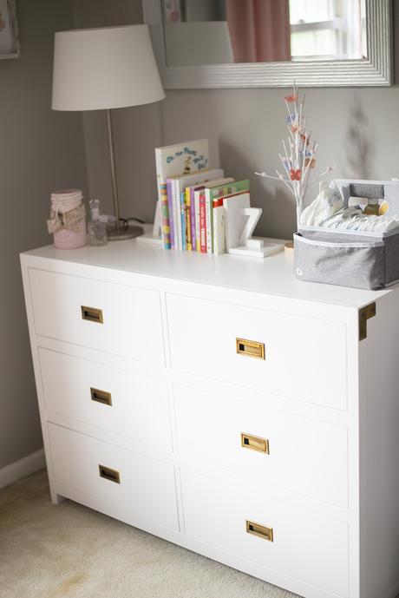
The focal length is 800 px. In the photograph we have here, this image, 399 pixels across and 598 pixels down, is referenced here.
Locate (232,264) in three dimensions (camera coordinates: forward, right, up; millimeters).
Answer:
(2189, 89, 95)

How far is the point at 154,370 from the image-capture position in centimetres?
225

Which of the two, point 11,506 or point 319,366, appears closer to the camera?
point 319,366

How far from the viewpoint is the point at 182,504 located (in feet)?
7.62

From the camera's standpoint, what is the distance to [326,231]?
1.93 meters

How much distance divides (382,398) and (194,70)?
1204mm

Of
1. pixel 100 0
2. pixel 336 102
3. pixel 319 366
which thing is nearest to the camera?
pixel 319 366

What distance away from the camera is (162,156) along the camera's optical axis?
233 centimetres

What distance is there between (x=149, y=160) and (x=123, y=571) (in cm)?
135

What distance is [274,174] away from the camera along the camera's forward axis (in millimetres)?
2434

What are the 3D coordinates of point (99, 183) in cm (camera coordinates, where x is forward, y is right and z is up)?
(295, -37, 42)

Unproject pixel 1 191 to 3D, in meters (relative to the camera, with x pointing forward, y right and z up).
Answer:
(2.68, -0.66, 0.36)

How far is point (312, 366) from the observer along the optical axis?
189 cm

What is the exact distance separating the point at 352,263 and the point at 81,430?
1.11 m

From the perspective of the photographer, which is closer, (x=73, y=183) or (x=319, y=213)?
(x=319, y=213)

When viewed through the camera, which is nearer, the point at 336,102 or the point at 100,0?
the point at 336,102

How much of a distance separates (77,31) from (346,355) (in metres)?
1.23

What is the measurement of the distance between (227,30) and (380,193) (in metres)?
0.73

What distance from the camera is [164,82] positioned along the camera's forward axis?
8.52 ft

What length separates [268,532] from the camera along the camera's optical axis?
84.0 inches

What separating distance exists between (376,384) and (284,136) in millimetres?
854

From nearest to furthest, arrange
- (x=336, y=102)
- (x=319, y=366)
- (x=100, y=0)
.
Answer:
(x=319, y=366) < (x=336, y=102) < (x=100, y=0)

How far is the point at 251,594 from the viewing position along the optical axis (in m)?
2.18
